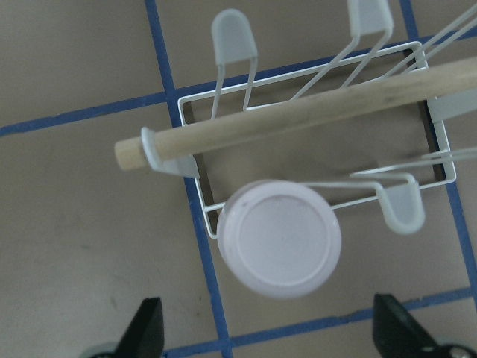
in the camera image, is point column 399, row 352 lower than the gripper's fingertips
yes

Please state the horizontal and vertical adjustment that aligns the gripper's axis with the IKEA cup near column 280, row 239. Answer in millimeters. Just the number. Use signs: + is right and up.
+8, +27

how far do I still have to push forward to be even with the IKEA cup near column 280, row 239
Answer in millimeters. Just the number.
10

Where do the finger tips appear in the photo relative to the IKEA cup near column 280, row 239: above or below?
below

